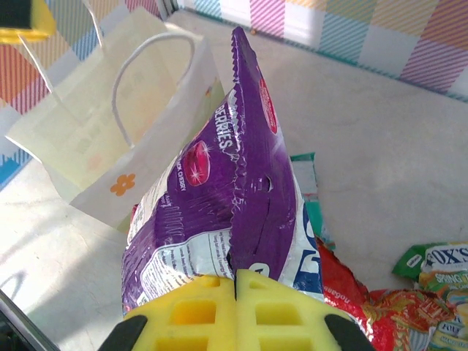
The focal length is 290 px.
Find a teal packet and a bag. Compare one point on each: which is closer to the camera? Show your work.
Teal packet: pixel (303, 162), depth ≈ 46.7 cm
Bag: pixel (98, 159), depth ≈ 37.3 cm
Compare the depths: 37.3 < 46.7
Closer: bag
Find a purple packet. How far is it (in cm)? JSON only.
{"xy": [224, 211], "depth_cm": 9.1}
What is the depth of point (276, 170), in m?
0.107
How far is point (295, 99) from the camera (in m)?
0.570
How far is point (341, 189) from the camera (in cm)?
47.6
